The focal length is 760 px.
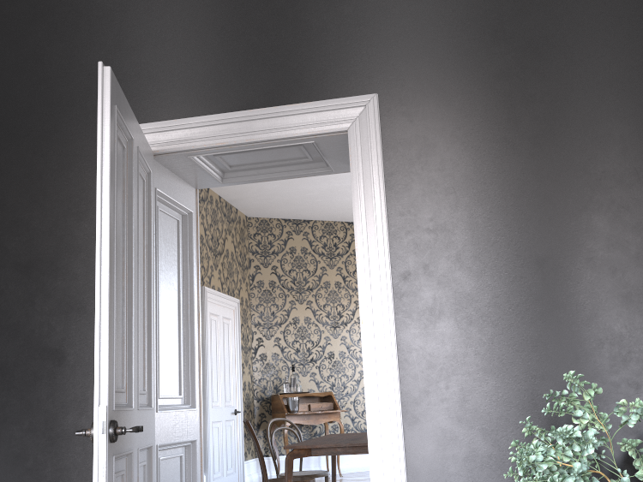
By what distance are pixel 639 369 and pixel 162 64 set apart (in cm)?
280

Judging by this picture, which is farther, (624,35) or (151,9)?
(151,9)

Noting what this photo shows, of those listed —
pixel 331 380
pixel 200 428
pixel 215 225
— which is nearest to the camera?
pixel 200 428

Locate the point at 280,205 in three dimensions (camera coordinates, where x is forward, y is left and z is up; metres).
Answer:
(11.13, 0.60, 0.53)

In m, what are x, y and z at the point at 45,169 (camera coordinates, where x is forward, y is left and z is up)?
(4.08, 1.48, 0.38)

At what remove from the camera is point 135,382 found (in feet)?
10.5

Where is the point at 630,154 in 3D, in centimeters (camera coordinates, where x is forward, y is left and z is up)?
(347, -142, 40)

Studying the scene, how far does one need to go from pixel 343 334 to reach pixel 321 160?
7.82 m

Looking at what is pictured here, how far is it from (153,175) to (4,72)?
3.77 feet

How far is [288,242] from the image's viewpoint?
11895mm

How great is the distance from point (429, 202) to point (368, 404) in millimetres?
990

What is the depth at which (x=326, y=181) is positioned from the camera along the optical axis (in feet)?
33.1

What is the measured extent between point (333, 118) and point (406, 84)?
40 cm

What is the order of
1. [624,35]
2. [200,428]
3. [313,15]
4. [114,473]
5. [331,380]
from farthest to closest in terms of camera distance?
[331,380], [200,428], [313,15], [624,35], [114,473]

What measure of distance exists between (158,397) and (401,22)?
7.38 ft

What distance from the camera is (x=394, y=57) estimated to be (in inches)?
149

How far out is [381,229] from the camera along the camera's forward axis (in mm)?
3609

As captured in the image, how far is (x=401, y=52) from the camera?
3795mm

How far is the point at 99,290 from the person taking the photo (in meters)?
2.74

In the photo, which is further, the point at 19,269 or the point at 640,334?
the point at 19,269

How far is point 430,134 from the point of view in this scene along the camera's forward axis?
3.68m

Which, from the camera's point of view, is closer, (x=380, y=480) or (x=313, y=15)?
(x=380, y=480)

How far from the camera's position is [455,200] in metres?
3.59
